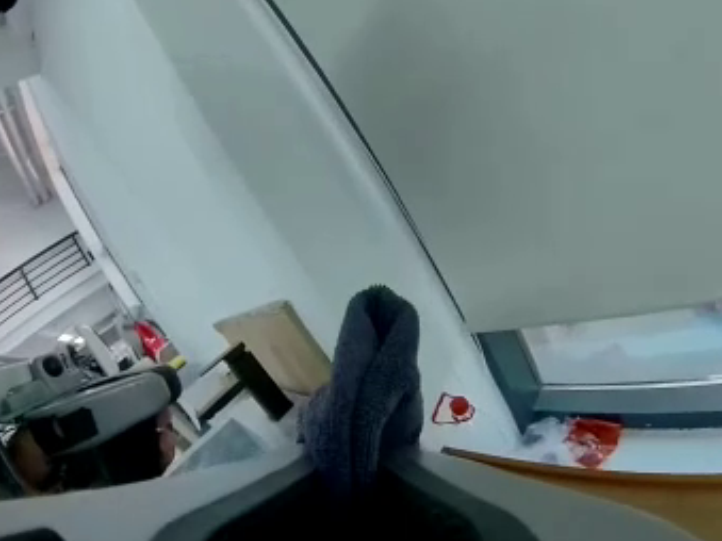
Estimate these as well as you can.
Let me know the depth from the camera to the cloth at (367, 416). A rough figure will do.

Approximately 9 cm.

